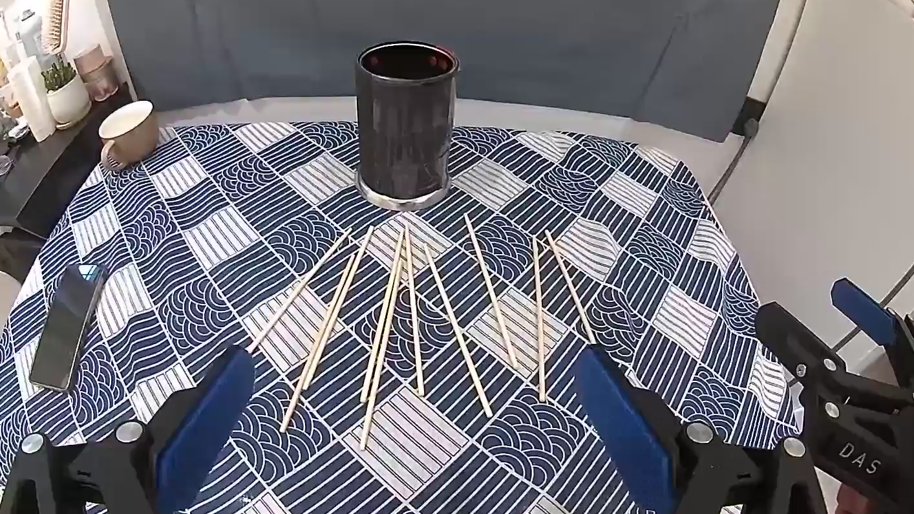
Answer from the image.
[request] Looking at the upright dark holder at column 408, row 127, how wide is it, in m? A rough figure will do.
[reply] That'd be about 0.10 metres.
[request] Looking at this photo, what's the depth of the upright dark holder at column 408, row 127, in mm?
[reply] About 383 millimetres.
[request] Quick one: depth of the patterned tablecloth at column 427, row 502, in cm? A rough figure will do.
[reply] I'd estimate 25 centimetres.
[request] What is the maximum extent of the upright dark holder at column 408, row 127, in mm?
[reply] 196 millimetres.
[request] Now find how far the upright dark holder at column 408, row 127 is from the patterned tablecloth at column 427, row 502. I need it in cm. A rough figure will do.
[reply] 34 centimetres or so.
